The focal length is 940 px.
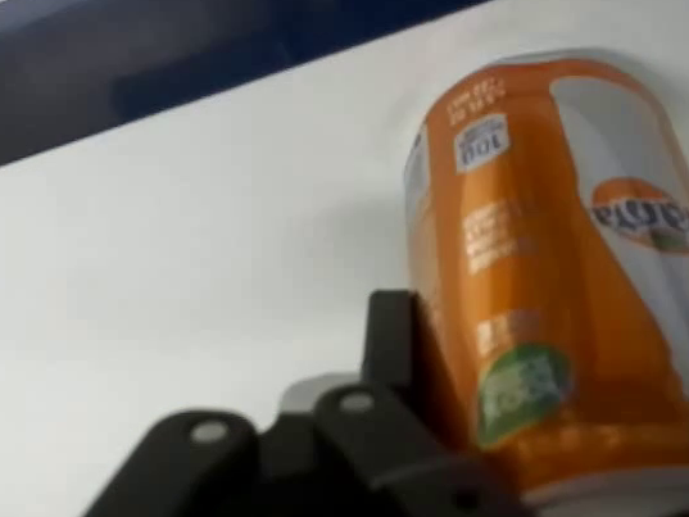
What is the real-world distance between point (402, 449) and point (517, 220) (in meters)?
0.050

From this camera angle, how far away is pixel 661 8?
0.182m

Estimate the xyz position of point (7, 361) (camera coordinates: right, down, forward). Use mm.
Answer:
(-79, 24, 226)

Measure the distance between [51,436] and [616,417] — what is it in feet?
0.539

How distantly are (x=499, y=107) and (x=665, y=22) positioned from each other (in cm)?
4.5

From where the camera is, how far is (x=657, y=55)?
0.189 metres

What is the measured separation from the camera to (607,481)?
0.114 m

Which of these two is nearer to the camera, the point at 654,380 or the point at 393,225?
the point at 654,380

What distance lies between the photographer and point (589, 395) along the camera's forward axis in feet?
0.397

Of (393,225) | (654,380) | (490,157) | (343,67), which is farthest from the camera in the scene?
(393,225)

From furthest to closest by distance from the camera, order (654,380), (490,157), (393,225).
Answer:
(393,225)
(490,157)
(654,380)

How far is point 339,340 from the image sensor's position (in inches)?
8.91

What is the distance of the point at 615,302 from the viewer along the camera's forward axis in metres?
0.130

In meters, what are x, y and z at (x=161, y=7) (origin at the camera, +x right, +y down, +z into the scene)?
(-0.044, -0.061, 0.229)

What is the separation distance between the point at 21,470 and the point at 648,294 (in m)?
0.177

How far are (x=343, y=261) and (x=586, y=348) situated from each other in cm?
9.5

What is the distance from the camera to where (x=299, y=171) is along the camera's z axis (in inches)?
7.88

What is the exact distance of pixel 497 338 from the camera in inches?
5.22

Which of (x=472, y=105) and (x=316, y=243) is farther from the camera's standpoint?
(x=316, y=243)

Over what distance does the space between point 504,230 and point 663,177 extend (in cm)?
3.1

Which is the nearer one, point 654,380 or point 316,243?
point 654,380

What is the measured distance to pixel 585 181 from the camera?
147mm

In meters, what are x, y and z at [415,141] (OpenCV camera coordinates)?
(0.015, -0.025, 0.196)
